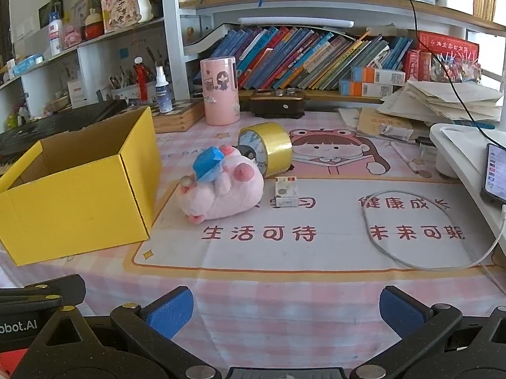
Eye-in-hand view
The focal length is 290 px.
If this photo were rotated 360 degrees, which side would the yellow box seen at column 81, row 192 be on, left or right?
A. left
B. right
A

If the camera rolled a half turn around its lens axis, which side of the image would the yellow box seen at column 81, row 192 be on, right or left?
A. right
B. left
A

